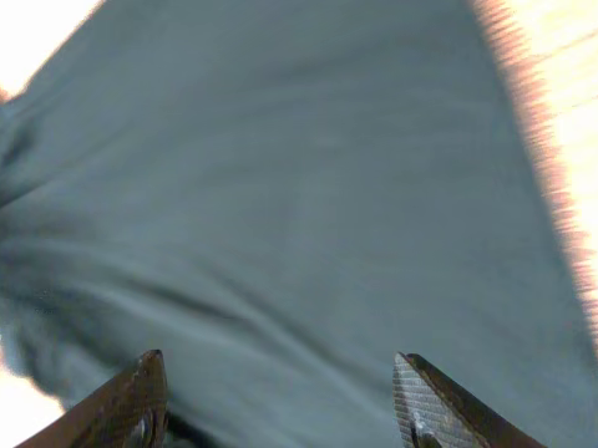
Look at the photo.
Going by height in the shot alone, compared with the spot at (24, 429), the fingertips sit higher.
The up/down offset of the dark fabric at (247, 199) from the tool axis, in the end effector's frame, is 0.03 m down.
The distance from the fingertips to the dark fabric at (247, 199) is 0.20 m.
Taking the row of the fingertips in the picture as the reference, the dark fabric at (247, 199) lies above it.
